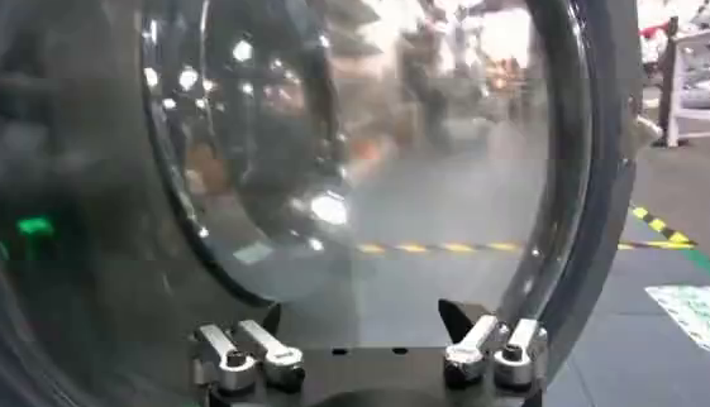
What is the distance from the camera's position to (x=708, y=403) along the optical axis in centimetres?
74.7

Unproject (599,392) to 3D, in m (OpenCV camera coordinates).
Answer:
(0.475, 0.369, 0.808)

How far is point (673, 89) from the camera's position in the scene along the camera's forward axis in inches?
132.35

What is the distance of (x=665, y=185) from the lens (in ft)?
7.323

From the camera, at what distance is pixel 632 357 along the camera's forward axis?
35.25 inches

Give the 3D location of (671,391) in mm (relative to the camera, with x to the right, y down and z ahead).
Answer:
(598, 356, 788)

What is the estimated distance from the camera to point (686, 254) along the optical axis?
1.361 metres

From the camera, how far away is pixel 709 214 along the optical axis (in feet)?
5.600

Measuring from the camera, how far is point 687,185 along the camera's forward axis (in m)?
2.172

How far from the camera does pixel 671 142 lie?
333.9 centimetres

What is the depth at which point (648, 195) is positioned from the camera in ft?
6.849

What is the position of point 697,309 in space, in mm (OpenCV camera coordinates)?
(851, 263, 1042)
